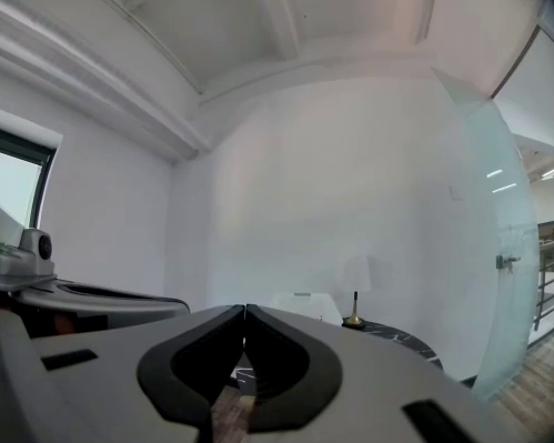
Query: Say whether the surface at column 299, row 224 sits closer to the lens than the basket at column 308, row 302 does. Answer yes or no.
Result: No
